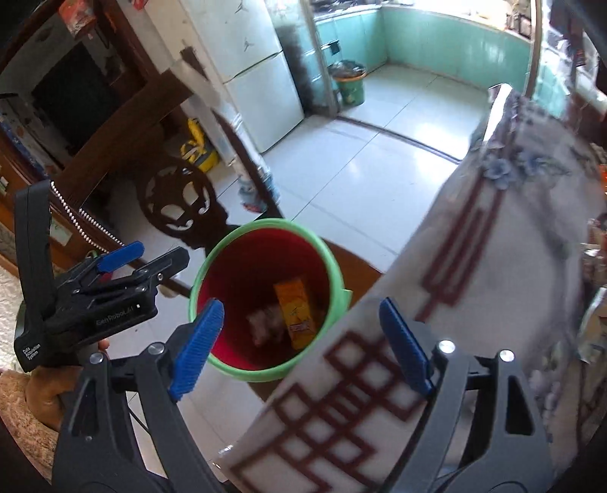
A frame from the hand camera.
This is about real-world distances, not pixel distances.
Operator: how far is it the spot at pixel (204, 83) to the spot at pixel (366, 430)
Round it.
Robot: 56 cm
Operator: I'm trying to figure out if the spot at pixel (204, 83) or the spot at pixel (111, 321) is closer to the camera. Which?
Robot: the spot at pixel (111, 321)
Operator: What's the camera depth reading for the spot at pixel (342, 419)? Round it.
Robot: 15 cm
Operator: Need depth of the spot at pixel (403, 51) from the camera. Round it.
Robot: 175 cm
Operator: The spot at pixel (366, 430) or the spot at pixel (205, 394): which one is nearer the camera?
Robot: the spot at pixel (366, 430)
Operator: What depth does the camera see the spot at pixel (162, 97) at? Round it.
Robot: 33 cm
Operator: Please estimate how far the spot at pixel (403, 51) lies from the spot at pixel (111, 321). Round it.
Robot: 292 cm
